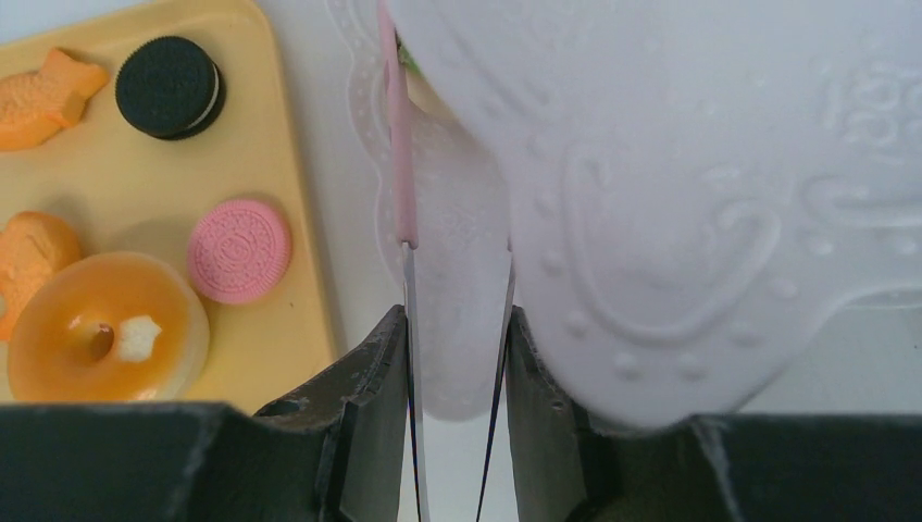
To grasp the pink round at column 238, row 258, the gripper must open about 44 mm.
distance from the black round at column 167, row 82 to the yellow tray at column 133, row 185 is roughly 49 mm
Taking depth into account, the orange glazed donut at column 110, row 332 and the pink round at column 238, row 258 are 51 mm apart.
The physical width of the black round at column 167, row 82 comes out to 45 mm.
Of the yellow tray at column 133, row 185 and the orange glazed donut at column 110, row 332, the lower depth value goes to the orange glazed donut.
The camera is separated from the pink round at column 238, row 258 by 193 mm.
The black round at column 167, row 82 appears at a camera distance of 207 mm.
